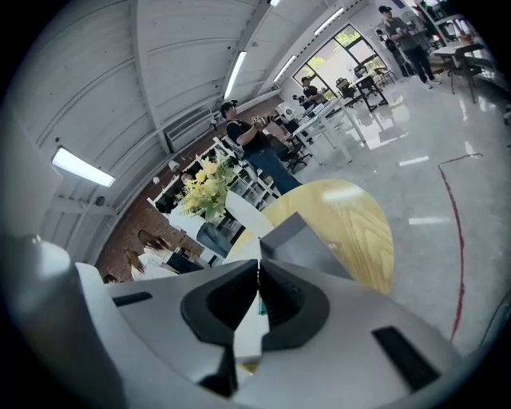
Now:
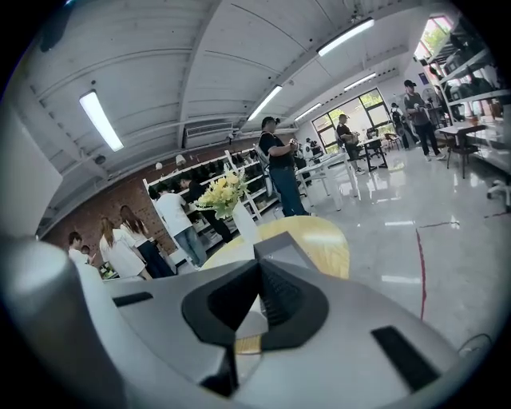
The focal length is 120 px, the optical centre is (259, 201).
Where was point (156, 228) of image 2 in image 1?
[179, 237]
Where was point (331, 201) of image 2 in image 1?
[340, 154]
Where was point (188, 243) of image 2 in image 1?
[212, 239]
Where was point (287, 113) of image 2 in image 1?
[263, 77]
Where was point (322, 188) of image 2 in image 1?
[325, 143]
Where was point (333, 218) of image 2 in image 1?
[347, 171]
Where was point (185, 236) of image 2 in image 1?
[206, 234]
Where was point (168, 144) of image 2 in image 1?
[157, 156]
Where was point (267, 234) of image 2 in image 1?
[278, 218]
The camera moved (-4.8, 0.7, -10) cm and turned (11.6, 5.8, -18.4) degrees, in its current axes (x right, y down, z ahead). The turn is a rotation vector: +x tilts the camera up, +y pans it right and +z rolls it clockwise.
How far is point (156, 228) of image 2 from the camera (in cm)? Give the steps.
Match in image 1: (179, 237)
Lens distortion: too large to triangulate
Estimated depth ≈ 225.6 cm
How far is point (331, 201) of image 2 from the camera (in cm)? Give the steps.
Match in image 1: (340, 154)
Lens distortion: too large to triangulate
Estimated depth ≈ 210.6 cm
